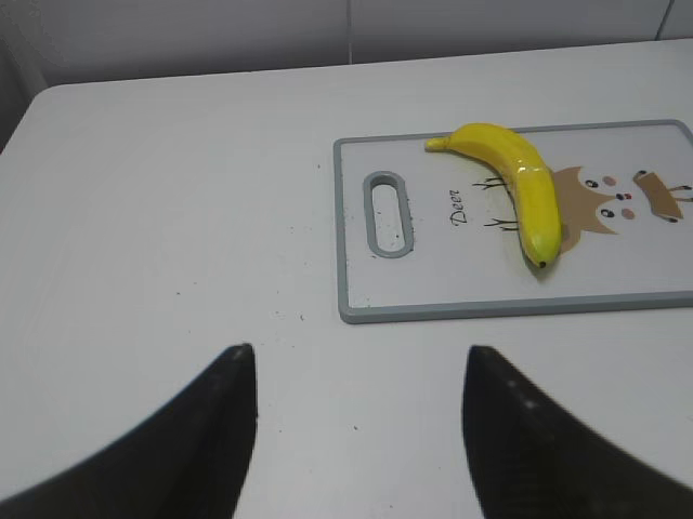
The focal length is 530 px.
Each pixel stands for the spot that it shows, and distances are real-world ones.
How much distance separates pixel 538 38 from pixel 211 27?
0.406 meters

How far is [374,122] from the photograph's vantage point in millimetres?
581

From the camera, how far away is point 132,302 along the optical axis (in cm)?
43.1

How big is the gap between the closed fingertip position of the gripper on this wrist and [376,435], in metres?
0.250

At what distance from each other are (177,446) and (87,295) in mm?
407

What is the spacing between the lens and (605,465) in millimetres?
73

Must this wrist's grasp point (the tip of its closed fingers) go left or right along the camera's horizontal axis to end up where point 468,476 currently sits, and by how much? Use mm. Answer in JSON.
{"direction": "right", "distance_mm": 71}

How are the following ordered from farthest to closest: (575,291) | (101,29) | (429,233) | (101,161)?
(101,29) → (101,161) → (429,233) → (575,291)

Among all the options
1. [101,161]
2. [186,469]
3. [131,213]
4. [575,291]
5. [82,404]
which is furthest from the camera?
[101,161]

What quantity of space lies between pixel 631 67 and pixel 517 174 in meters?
0.287

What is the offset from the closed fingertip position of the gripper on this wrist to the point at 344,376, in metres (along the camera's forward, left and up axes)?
(0.260, 0.006, -0.063)

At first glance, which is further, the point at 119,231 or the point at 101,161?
the point at 101,161

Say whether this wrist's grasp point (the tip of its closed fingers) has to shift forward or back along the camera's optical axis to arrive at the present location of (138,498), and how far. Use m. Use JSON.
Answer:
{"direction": "back", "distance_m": 0.056}

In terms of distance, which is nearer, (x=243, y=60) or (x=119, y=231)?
(x=119, y=231)

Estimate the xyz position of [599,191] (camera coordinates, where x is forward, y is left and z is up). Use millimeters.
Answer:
(482, -224, 47)

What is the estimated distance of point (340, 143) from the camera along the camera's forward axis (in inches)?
21.70

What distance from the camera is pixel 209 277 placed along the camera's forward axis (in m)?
0.445

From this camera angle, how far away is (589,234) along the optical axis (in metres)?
0.450

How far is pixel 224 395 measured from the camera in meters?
0.094

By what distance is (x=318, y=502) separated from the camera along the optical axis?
325mm

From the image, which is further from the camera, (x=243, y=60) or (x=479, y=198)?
(x=243, y=60)

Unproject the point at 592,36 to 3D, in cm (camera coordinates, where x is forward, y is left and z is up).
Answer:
(67.0, -30.3, 26.0)

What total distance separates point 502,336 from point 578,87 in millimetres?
357

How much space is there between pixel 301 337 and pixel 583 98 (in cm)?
41.9

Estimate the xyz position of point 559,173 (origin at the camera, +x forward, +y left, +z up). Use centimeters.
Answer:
(50.1, -19.6, 6.6)

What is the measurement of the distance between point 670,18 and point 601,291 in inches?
17.22

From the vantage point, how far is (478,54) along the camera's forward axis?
685 millimetres
